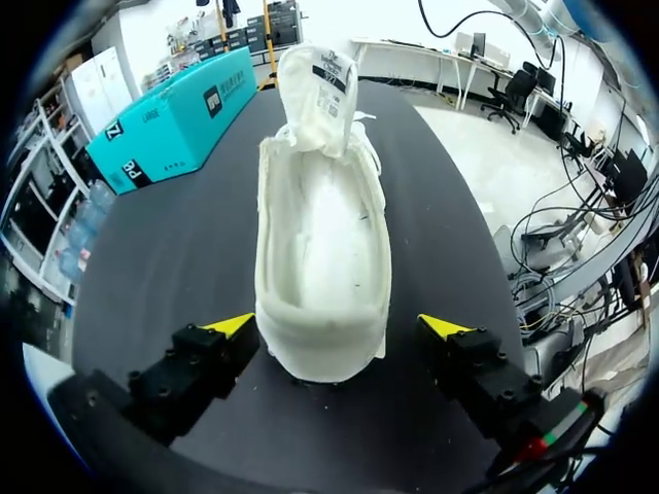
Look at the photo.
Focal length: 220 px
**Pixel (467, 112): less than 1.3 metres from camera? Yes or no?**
No.

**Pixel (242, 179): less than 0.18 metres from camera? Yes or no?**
No.

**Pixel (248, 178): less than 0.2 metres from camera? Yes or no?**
No.

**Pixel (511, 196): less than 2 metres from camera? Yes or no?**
Yes.

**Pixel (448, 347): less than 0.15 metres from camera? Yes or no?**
Yes.

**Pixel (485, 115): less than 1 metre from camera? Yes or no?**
No.

